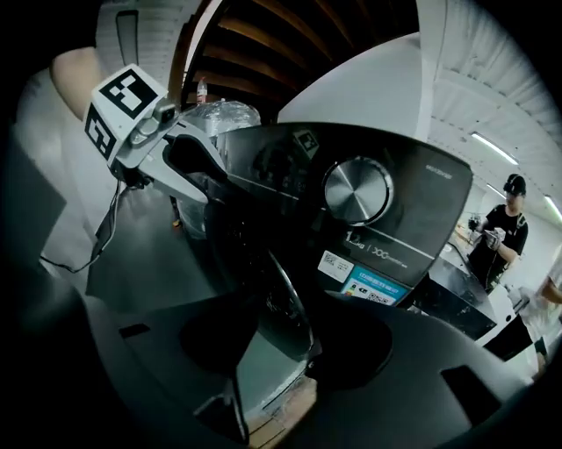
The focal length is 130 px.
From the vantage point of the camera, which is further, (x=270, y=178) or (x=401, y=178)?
(x=270, y=178)

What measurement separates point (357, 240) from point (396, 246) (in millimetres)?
39

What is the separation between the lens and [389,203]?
9.9 cm

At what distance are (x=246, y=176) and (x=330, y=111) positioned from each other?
5.224 ft

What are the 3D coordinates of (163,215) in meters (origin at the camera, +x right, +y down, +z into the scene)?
(-1.607, -0.133, 1.420)

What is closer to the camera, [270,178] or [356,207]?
[356,207]

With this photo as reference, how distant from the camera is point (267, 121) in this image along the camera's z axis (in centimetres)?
174.4

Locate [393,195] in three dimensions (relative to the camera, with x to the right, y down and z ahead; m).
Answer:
(0.096, -0.025, 0.095)

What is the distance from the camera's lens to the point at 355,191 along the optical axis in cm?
10.9

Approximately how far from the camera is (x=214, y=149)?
0.19 metres

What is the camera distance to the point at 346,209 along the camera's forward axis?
0.391ft

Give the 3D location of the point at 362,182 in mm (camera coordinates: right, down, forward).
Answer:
(69, -37, 103)

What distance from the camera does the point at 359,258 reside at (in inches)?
5.19

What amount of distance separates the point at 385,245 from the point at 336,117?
1629mm

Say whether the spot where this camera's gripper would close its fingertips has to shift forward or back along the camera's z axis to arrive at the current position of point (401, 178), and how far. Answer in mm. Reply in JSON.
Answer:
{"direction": "back", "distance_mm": 19}

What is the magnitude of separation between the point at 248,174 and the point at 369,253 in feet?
0.69

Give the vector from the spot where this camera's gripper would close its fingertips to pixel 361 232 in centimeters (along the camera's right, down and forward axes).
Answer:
(8.6, -4.5, 1.7)

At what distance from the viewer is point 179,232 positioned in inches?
44.70

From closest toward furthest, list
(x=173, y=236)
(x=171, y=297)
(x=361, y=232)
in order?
(x=361, y=232), (x=171, y=297), (x=173, y=236)

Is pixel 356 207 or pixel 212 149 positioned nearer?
pixel 356 207

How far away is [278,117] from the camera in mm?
1584

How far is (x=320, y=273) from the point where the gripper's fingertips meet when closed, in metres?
0.09

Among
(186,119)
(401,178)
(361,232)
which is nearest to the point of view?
(401,178)

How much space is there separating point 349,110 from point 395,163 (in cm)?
158.0

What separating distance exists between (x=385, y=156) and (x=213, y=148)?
0.23m

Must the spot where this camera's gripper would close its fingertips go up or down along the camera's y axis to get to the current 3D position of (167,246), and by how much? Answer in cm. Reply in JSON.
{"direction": "down", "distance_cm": 14.4}

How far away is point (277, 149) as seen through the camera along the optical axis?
0.16 m
